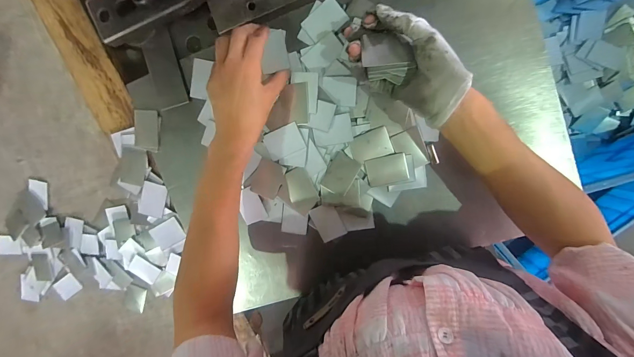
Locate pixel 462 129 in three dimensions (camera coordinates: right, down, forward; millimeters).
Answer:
(138, -46, 285)

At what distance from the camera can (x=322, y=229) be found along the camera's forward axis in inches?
15.52

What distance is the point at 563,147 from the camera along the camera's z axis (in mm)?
352

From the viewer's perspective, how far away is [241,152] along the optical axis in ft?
1.021

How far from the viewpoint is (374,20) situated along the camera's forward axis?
0.295 m

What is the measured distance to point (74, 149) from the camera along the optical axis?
481 mm

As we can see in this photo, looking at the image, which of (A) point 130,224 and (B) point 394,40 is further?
(A) point 130,224

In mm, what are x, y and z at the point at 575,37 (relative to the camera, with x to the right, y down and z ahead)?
(433, -236, 505)

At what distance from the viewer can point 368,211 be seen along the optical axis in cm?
38.7

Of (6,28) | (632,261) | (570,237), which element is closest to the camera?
(632,261)

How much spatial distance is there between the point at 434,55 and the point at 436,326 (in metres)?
0.224

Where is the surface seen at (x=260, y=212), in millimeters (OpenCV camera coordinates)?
(-74, 45, 399)

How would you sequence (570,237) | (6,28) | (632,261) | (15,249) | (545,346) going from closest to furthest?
1. (545,346)
2. (632,261)
3. (570,237)
4. (6,28)
5. (15,249)

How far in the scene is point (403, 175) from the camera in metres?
0.369

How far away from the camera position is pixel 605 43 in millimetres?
497

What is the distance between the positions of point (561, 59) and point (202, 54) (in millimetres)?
574

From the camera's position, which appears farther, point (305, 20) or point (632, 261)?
point (305, 20)

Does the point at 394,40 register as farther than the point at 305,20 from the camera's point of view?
No

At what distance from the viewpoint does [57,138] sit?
48.2cm

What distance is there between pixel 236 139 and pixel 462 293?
241mm

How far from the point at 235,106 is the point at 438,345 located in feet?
0.881

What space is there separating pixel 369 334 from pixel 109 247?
0.465 metres

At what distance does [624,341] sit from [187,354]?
32.4 cm
